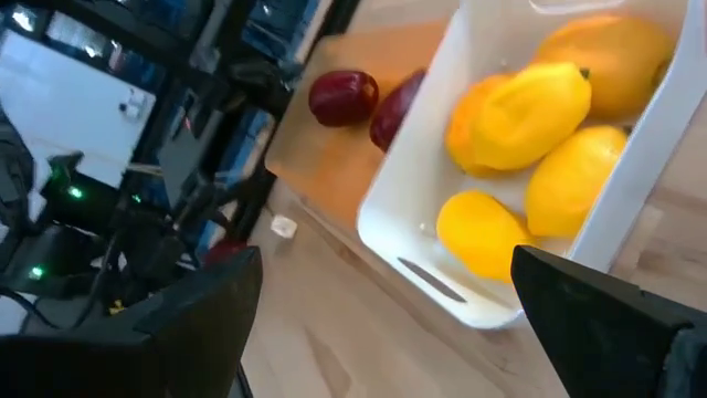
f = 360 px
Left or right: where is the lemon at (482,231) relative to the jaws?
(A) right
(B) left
(A) right
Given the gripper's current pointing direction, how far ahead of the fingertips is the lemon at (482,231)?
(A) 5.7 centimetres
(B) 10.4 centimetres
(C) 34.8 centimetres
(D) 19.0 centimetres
(B) 10.4 centimetres
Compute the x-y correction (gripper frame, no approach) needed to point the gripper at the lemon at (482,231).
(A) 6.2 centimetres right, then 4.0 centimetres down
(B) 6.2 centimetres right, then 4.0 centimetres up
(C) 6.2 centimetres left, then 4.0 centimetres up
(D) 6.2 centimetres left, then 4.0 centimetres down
(A) 6.2 centimetres right, then 4.0 centimetres down
